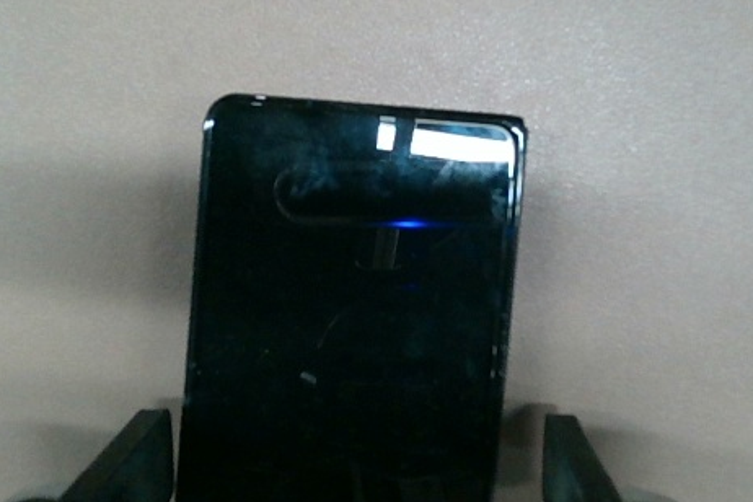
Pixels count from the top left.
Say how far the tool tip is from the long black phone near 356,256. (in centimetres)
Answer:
6.0 centimetres away.
